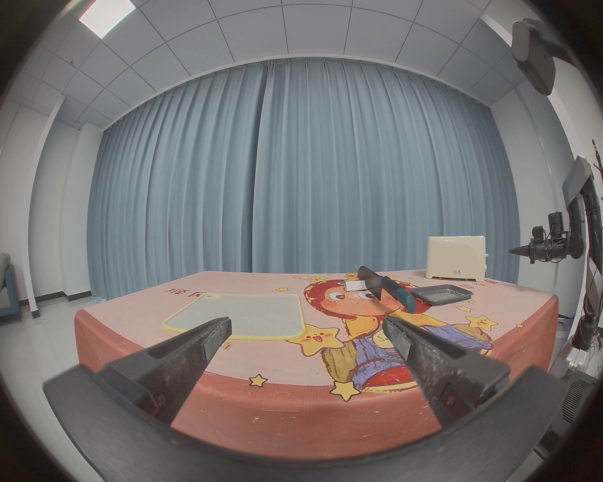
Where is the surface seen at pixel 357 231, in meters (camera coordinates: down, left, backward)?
(-0.067, -0.418, -1.143)

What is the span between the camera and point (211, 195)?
1.200 meters

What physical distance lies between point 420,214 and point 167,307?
1.562 m

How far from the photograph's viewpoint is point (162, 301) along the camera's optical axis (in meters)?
0.311

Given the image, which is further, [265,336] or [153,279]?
[153,279]

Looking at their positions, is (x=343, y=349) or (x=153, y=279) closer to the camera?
(x=343, y=349)

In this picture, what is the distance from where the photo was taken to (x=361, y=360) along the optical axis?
165mm

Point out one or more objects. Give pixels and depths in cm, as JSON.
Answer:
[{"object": "cutting board", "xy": [242, 313], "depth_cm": 30.3}]

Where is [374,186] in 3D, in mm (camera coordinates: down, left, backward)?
(-412, -570, -1144)

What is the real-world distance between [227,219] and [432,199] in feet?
5.531

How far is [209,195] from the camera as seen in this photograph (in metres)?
1.201

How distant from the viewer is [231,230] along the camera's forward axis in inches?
46.38

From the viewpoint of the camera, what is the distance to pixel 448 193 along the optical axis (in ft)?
3.557

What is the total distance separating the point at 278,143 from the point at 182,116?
4.051 ft

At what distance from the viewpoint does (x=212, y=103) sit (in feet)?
4.005

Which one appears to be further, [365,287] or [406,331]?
[365,287]

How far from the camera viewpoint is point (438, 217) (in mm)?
1110

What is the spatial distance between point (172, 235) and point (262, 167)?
1014 mm
